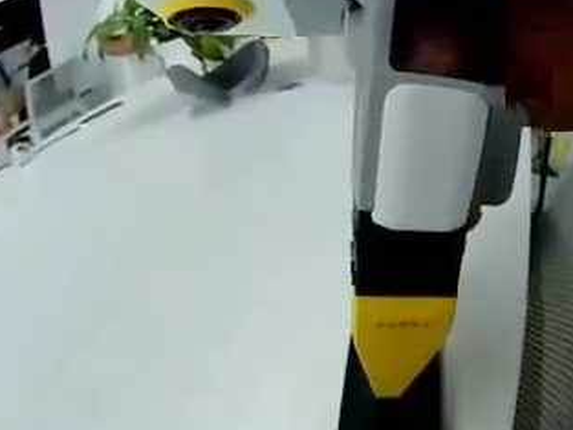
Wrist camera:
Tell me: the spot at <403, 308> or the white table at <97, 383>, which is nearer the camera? the spot at <403, 308>
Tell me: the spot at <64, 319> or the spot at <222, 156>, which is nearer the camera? the spot at <64, 319>
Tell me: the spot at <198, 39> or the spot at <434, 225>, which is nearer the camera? the spot at <434, 225>
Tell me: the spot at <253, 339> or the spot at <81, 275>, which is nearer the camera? the spot at <253, 339>
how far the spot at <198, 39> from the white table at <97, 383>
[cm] roughly 59.2 cm
